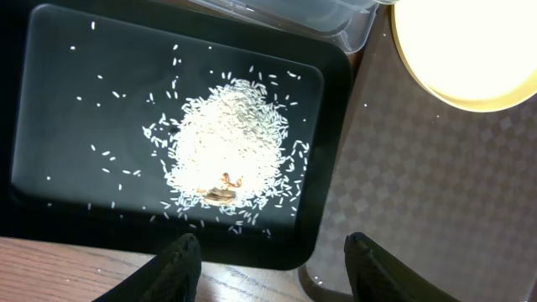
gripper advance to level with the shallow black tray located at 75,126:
14.1 cm
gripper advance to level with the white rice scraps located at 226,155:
14.6 cm
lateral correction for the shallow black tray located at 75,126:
left 16.2 cm
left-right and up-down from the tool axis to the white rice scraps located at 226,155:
left 3.9 cm and down 3.8 cm
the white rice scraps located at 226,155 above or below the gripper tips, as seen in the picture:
above
